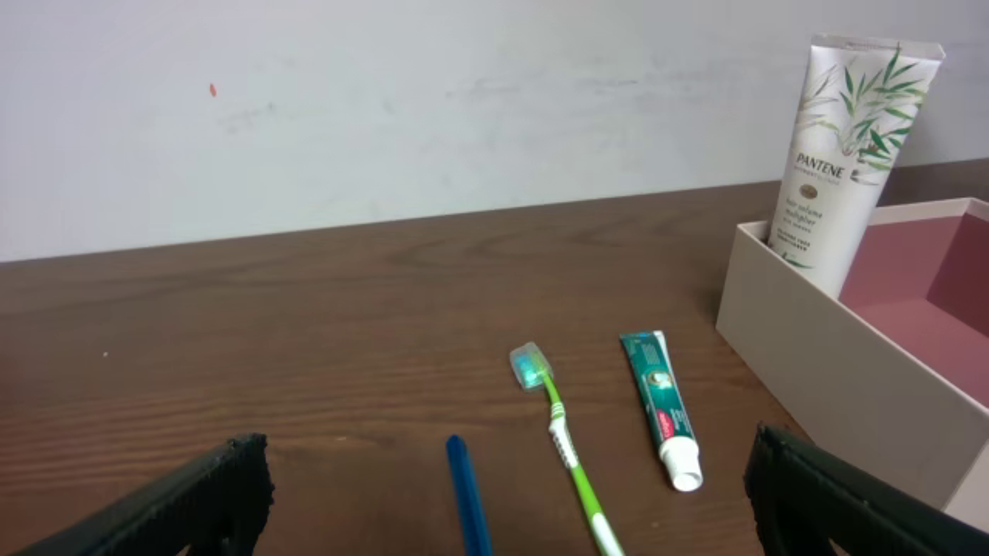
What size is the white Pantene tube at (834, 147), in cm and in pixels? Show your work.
Real size ≈ 12.9 cm
Endpoints: (785, 260), (881, 41)
Size in the image = sqrt((881 - 785)^2 + (260 - 41)^2) = 239 px
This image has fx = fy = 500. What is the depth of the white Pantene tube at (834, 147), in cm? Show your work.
Depth = focal length * real size / size in the image = 500 * 12.9 / 239 = 27.0 cm
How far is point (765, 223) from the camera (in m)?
0.357
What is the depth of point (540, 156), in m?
0.610
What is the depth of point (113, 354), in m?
0.419
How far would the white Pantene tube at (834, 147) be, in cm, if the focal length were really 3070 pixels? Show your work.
Depth = focal length * real size / size in the image = 3070 * 12.9 / 239 = 165.7 cm
